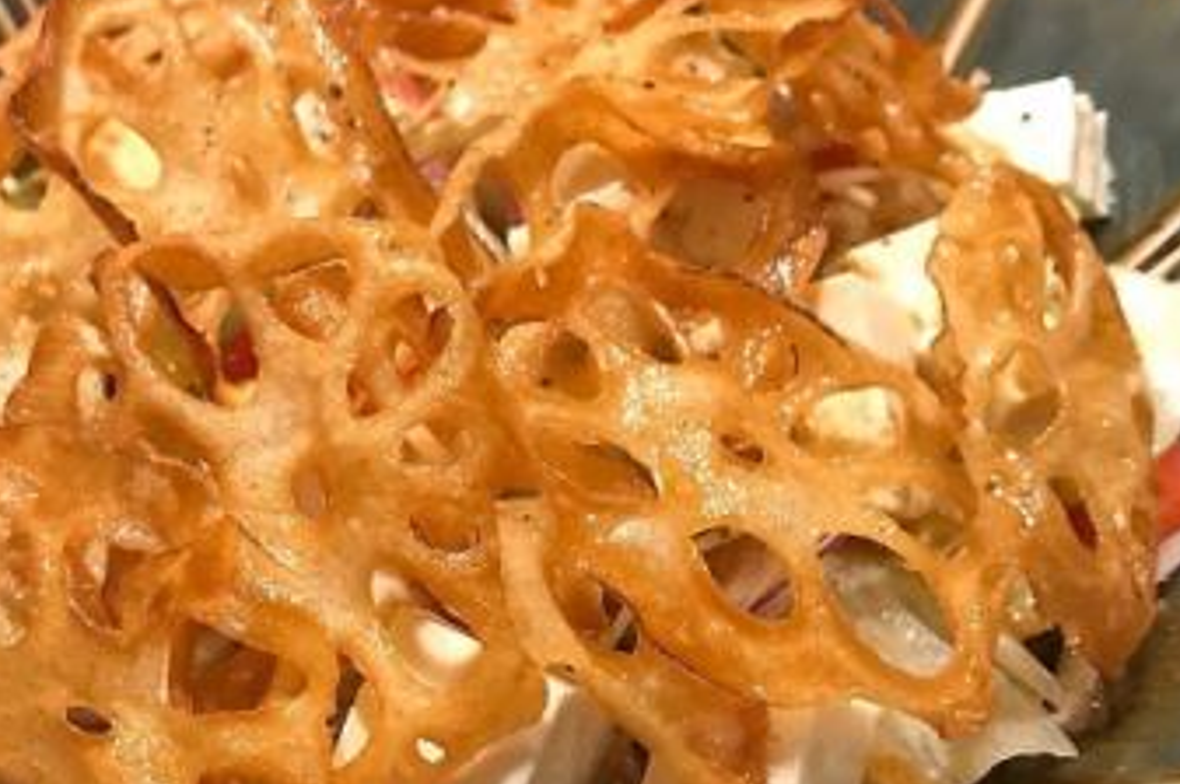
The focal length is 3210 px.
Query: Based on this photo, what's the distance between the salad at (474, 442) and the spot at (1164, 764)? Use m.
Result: Around 0.082m, point to point.
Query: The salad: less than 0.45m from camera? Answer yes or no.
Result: yes
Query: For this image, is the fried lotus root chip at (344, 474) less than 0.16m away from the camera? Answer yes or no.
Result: no
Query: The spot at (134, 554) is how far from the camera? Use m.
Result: The spot at (134, 554) sits about 0.320m away.
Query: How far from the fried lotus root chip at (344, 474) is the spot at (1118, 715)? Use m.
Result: 0.094m
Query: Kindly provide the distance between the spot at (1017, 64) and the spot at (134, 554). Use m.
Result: The distance is about 0.157m.
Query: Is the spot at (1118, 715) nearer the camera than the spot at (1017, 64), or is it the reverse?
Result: The spot at (1118, 715) is the nearer one.
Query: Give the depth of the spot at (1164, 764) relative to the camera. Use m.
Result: Approximately 0.335m.
